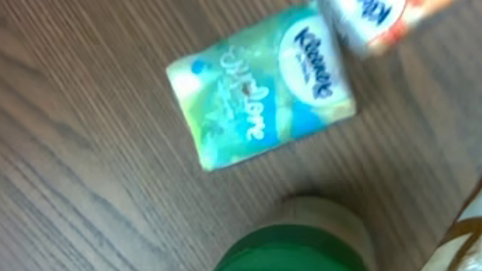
[request] how long is the teal packet near (262, 90)
[reply] Best guess, 7.3 centimeters.
[request] Please work out how wide the teal packet near (262, 90) is.
[reply] Around 5.1 centimeters across.
[request] Estimate the camera's range to the teal packet near (262, 90).
[reply] The depth is 19.5 centimeters.
